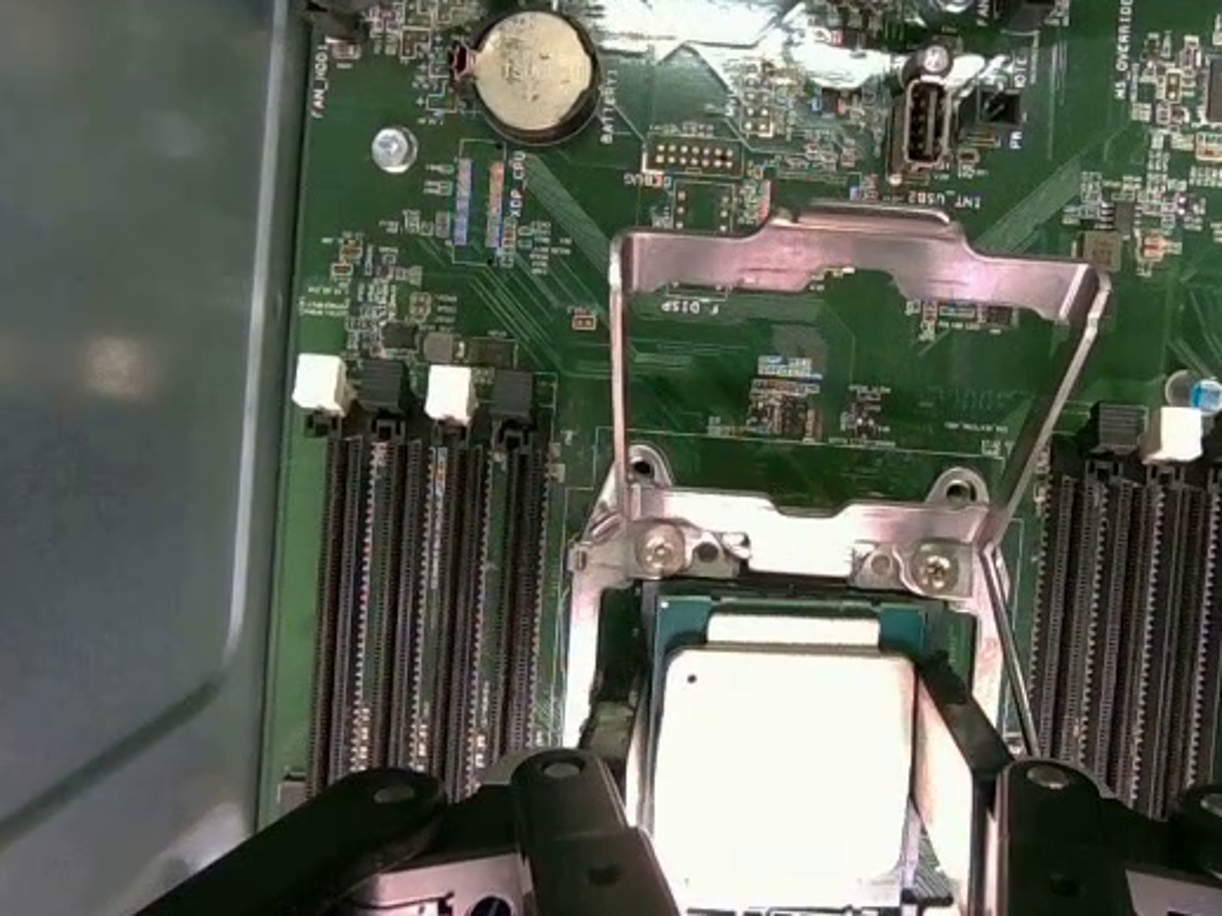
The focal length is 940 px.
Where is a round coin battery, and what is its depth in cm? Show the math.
Pixel: (535, 74)
Endpoints: (493, 19), (579, 128)
Size in pixels = √((579 − 493)² + (128 − 19)²) = 139 px
Physical size ≈ 2.3 cm
Distance = focal length × physical size ÷ size in pixels = 940 × 2.3 ÷ 139 = 15.6 cm
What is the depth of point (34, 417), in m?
0.105
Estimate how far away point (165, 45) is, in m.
0.123
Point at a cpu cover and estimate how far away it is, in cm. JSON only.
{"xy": [848, 253], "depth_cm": 11.0}
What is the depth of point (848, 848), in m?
0.150
